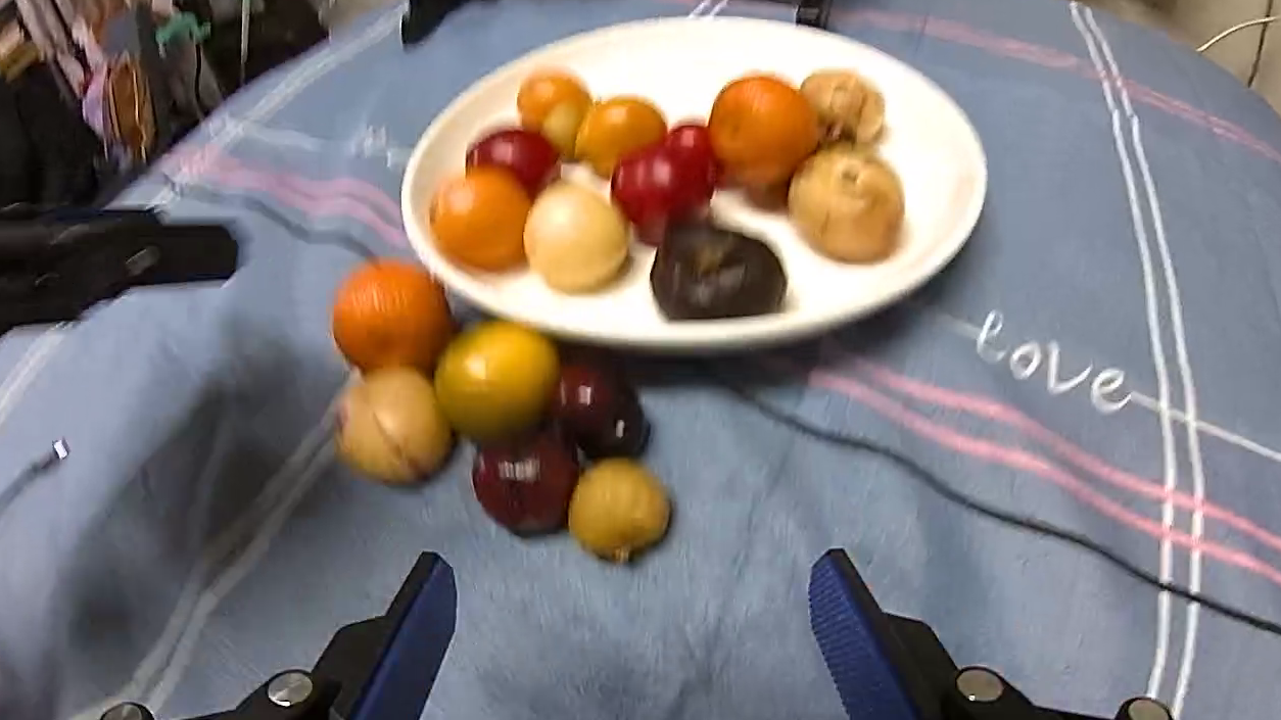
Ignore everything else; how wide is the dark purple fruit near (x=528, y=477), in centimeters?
3.1cm
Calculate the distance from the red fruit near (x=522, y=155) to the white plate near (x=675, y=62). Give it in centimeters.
14.2cm
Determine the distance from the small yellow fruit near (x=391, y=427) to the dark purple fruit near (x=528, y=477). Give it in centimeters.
5.0cm
